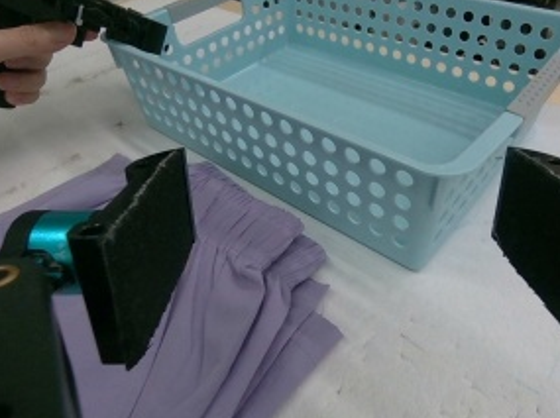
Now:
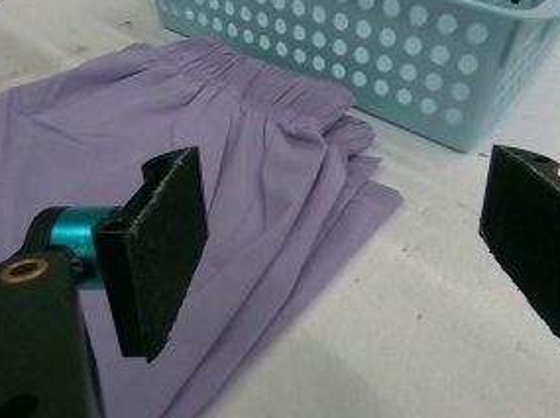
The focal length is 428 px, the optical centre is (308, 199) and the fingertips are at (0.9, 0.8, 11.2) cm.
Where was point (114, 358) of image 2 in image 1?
out of view
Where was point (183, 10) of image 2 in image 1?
[163, 118]
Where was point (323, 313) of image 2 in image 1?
out of view
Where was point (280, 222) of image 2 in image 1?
[207, 380]
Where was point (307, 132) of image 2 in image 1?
[249, 271]
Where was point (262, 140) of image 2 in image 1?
[211, 275]
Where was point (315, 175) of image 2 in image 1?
[251, 320]
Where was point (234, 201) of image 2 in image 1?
[176, 348]
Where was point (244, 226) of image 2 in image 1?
[183, 375]
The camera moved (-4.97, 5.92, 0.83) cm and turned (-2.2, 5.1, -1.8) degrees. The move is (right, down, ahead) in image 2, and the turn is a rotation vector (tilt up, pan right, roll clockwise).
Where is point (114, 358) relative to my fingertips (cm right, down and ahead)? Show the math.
Match in image 1: out of view, so can't triangulate
Estimated depth ≈ 14.9 cm
Right of the camera = (x - centre x) · depth / focal length = (114 - 308) · 14.9 / 428 = -6.8 cm
Down from the camera = (y - centre y) · depth / focal length = (358 - 199) · 14.9 / 428 = 5.5 cm
From the fingertips = (right, down, depth) - fingertips = (-6.8, 5.5, 14.9) - (0.9, 0.8, 11.2) = (-7.7, 4.7, 3.7) cm
If I closed now, would that point be between the fingertips? no
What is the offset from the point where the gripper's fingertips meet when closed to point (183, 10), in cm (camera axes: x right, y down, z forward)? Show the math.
Match in image 1: (163, 118)
Lens distortion: small
Without the rotation = (163, 118) rotated by (2.2, -5.1, 1.8) degrees = (121, 92)
Shift in y = 92 - 10 = 82 px
Pixels from centre = 92 - 199 = -107 px
Depth = (focal length · move down - pixels from centre · move ahead) / shift = (428 · 5.92 - (-107) · 0.83) / 82 = (2533.76 - (-88.81)) / 82 = 2622.57 / 82 = 32.0 cm
Right of the camera = (x - centre x) · depth / focal length = (183 - 308) · 32.0 / 428 = -9.3 cm
Down from the camera = (y - centre y) · depth / focal length = (10 - 199) · 32.0 / 428 = -14.1 cm
From the fingertips = (right, down, depth) - fingertips = (-9.3, -14.1, 32.0) - (0.9, 0.8, 11.2) = (-10.2, -14.9, 20.8) cm
If I closed now, would that point be between the fingertips? no
